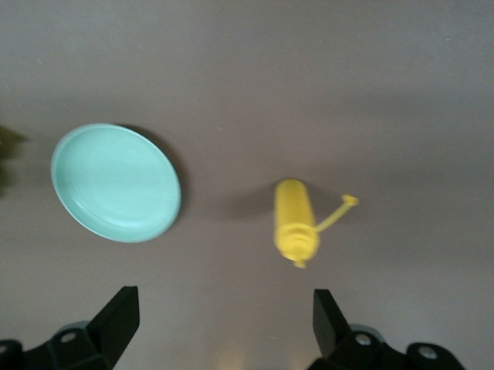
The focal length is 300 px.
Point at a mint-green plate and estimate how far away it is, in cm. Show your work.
Position in the image: (116, 181)
Edge pixels: (67, 134), (164, 231)
Span in pixels = sqrt((164 - 67)**2 + (231 - 134)**2) = 137 px
Actual span ~ 20.3 cm
Depth = focal length * actual span / span in pixels = 300 * 20.3 / 137 = 44.5 cm
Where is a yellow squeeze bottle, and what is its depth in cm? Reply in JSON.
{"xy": [297, 239], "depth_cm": 33.7}
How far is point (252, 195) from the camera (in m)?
0.48
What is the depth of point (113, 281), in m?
0.58
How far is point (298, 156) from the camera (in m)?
0.45
